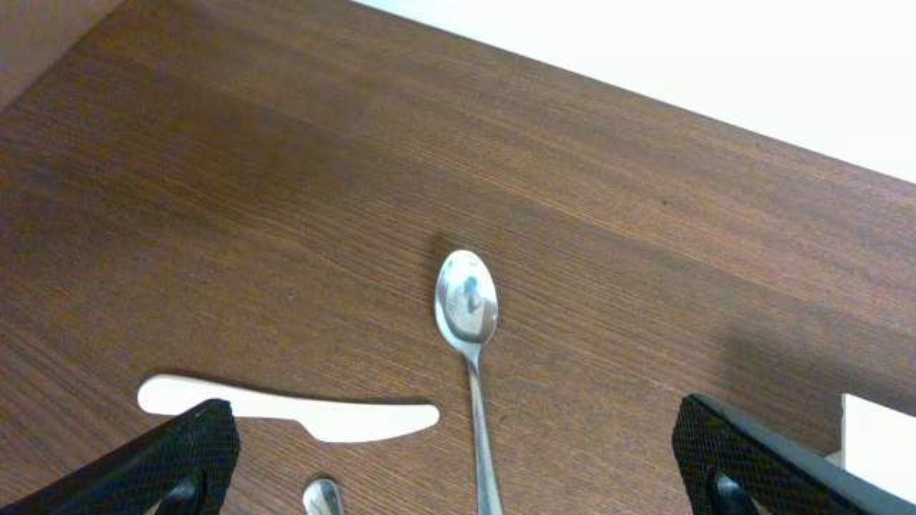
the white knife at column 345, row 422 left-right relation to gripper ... Left
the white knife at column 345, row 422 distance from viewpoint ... 27.6 centimetres
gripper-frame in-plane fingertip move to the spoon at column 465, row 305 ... 0.4 centimetres to the right; 8.4 centimetres down
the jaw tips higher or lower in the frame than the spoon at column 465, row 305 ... Lower
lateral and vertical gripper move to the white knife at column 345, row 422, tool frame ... 6.8 centimetres to the left; 13.7 centimetres down
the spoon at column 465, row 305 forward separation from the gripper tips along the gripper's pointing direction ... 18.2 centimetres
